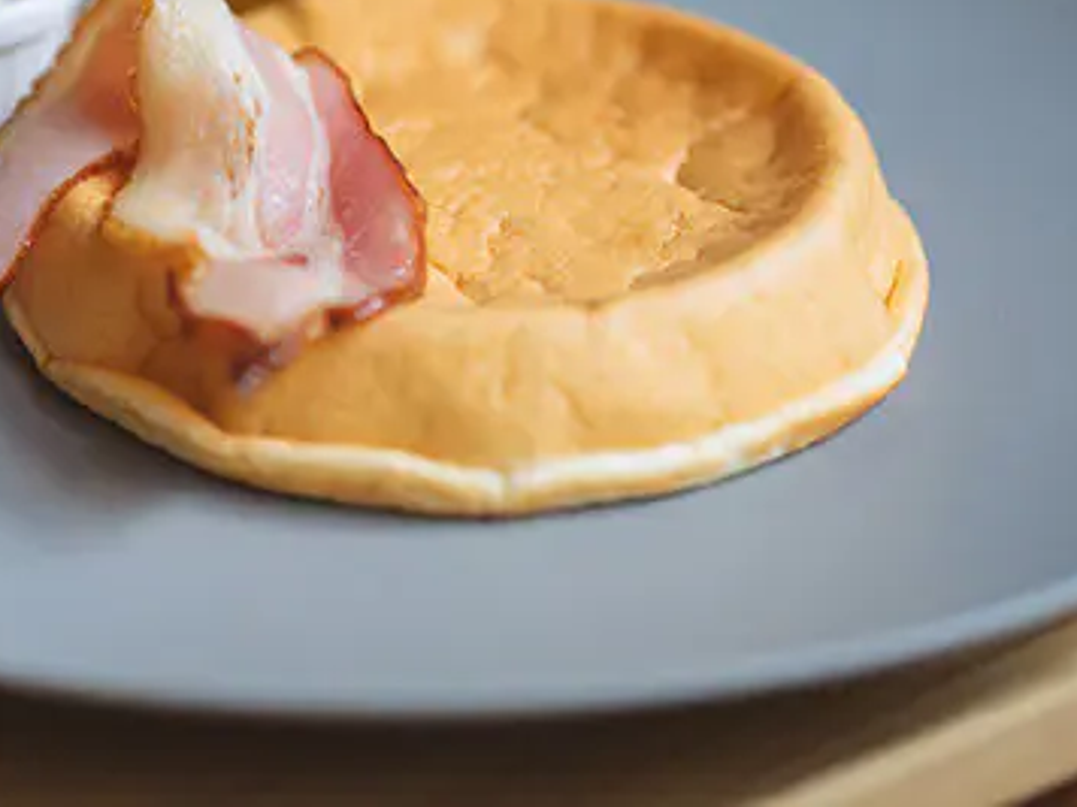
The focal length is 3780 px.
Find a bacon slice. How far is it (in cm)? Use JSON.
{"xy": [195, 170], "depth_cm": 55.1}
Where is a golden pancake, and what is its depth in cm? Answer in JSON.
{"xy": [552, 270], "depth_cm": 56.5}
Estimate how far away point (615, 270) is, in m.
0.565
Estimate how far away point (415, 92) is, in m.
0.619
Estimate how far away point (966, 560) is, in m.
0.526
